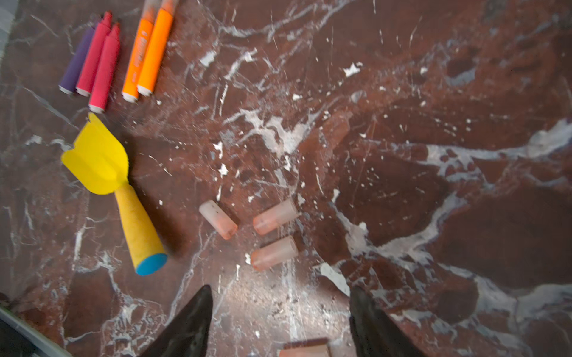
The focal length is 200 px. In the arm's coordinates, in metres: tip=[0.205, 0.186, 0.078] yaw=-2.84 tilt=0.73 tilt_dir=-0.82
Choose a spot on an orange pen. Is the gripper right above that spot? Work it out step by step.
Orange pen: at (155, 50)
Going straight down, the gripper lands at: (308, 264)
Gap right in the picture ≈ -0.176 m
Gap up in the picture ≈ 0.221 m
Picture right, in the arm's axes = (cos(yaw), sin(yaw)) = (cos(-2.84), sin(-2.84)) = (-0.955, -0.297)
Picture up, in the arm's axes = (-sin(yaw), cos(yaw)) = (0.297, -0.955)
Move = gap right × picture right + gap up × picture up = -0.176 × (-0.955, -0.297) + 0.221 × (0.297, -0.955) = (0.234, -0.159) m
New position = tip + move = (0.205, 0.186) + (0.234, -0.159) = (0.439, 0.027) m
Distance to move = √(0.234² + (-0.159)²) = 0.283 m
Lined up (within 0.02 m)? 0.283 ≥ 0.02, so no
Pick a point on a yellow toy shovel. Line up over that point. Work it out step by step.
Yellow toy shovel: at (98, 162)
Going straight down, the gripper lands at: (308, 264)
Gap right in the picture ≈ -0.254 m
Gap up in the picture ≈ 0.097 m
Picture right, in the arm's axes = (cos(yaw), sin(yaw)) = (cos(-2.84), sin(-2.84)) = (-0.955, -0.297)
Picture up, in the arm's axes = (-sin(yaw), cos(yaw)) = (0.297, -0.955)
Move = gap right × picture right + gap up × picture up = -0.254 × (-0.955, -0.297) + 0.097 × (0.297, -0.955) = (0.271, -0.017) m
New position = tip + move = (0.205, 0.186) + (0.271, -0.017) = (0.476, 0.169) m
Distance to move = √(0.271² + (-0.017)²) = 0.272 m
Lined up before moving (within 0.02 m)? 0.272 ≥ 0.02, so no
